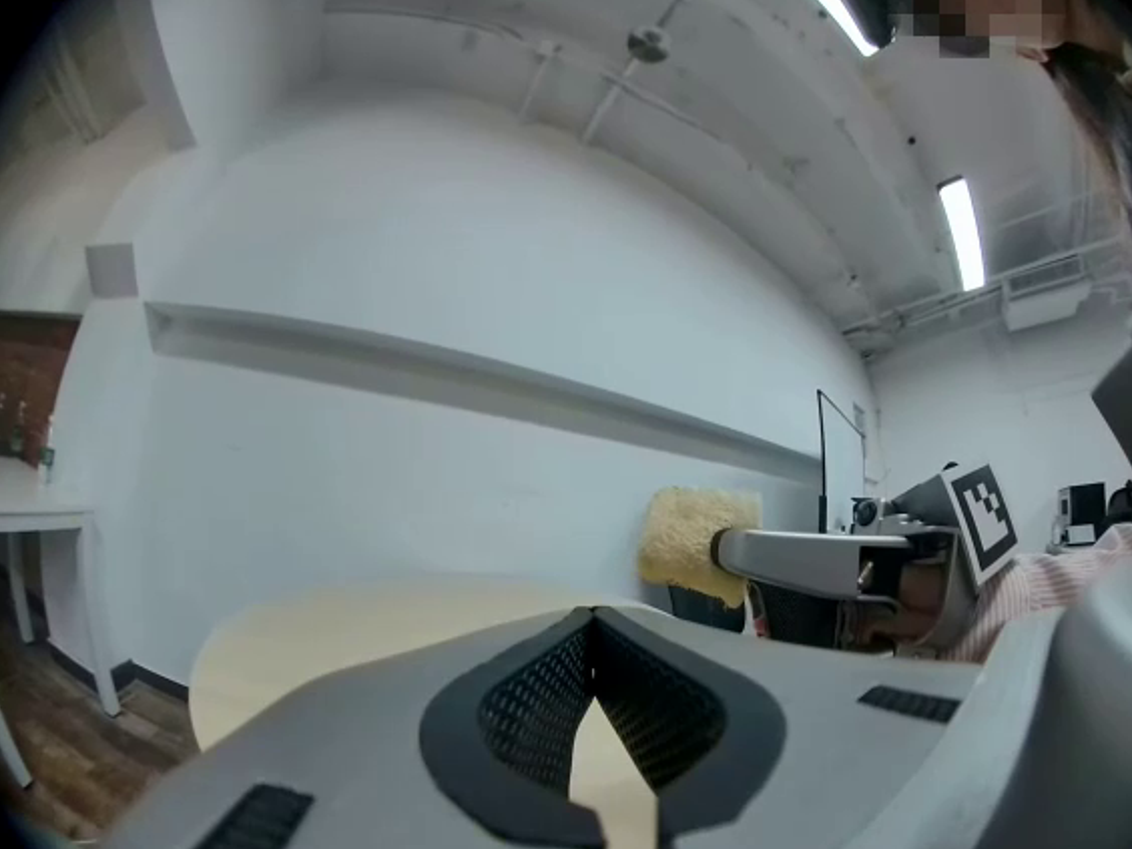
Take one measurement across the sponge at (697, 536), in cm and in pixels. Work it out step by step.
Actual span: about 6.0 cm
Opposite edges: (687, 589), (707, 488)
Span in pixels = sqrt((707 - 687)^2 + (589 - 488)^2) = 103 px
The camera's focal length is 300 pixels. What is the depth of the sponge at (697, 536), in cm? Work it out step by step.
Depth = focal length * actual span / span in pixels = 300 * 6.0 / 103 = 17.5 cm
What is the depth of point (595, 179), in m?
1.188
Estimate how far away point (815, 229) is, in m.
1.539
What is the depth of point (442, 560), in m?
0.880
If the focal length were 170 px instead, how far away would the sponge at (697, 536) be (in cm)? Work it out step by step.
Depth = focal length * actual span / span in pixels = 170 * 6.0 / 103 = 9.9 cm
